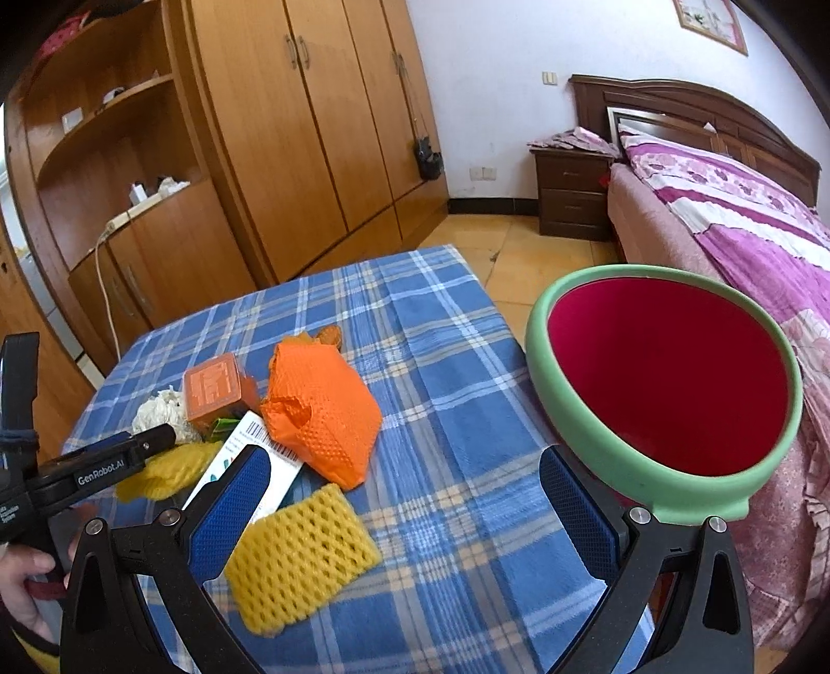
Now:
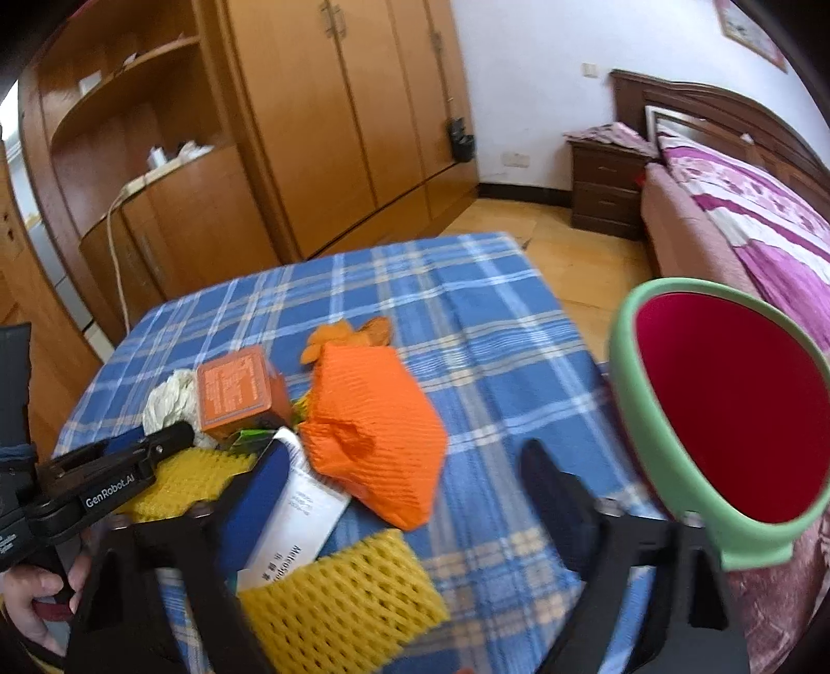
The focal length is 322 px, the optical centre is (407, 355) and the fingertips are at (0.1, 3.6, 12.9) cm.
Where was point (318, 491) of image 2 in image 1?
[277, 459]
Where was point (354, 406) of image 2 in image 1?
[300, 387]
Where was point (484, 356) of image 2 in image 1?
[418, 351]
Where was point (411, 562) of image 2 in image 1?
[346, 509]
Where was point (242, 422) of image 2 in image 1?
[219, 412]
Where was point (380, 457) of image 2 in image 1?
[320, 427]
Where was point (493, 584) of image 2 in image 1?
[420, 533]
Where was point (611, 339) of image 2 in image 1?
[528, 324]
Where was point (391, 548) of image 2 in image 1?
[330, 497]
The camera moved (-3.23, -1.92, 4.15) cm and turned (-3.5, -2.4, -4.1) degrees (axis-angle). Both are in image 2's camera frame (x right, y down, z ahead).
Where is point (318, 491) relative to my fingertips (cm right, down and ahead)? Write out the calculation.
In image 1: (277, 459)
Lens distortion: large, but it has little effect on this depth
Without the rotation = (277, 459) rotated by (3.5, 2.4, 4.1) degrees = (288, 428)
Parallax in y = 428 - 491 = -63 px
Pixels from centre = 428 - 355 = 73 px
Depth = (focal length · move down - pixels from centre · move ahead) / parallax = (322 · (-1.92) - 73 · 4.15) / (-63) = (-618.24 - 302.95) / (-63) = -921.19 / (-63) = 14.6 cm
Right of the camera ≈ -4.5 cm
Down from the camera ≈ 6.8 cm
Offset = (right, down, depth) - fingertips = (-4.5, 6.8, 14.6) - (0.1, 3.6, 12.9) = (-4.6, 3.2, 1.7) cm
Between the fingers? no
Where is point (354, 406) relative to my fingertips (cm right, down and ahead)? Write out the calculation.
In image 1: (300, 387)
Lens distortion: small
Without the rotation = (300, 387) rotated by (3.5, 2.4, 4.1) degrees = (314, 360)
Parallax in y = 360 - 406 = -46 px
Pixels from centre = 360 - 355 = 5 px
Depth = (focal length · move down - pixels from centre · move ahead) / parallax = (322 · (-1.92) - 5 · 4.15) / (-46) = (-618.24 - 20.75) / (-46) = -638.99 / (-46) = 13.9 cm
Right of the camera = (x - centre x) · depth / focal length = (354 - 407) · 13.9 / 322 = -2.3 cm
Down from the camera = (y - centre y) · depth / focal length = (406 - 355) · 13.9 / 322 = 2.2 cm
Offset = (right, down, depth) - fingertips = (-2.3, 2.2, 13.9) - (0.1, 3.6, 12.9) = (-2.4, -1.4, 1.0) cm
Between the fingers? maybe
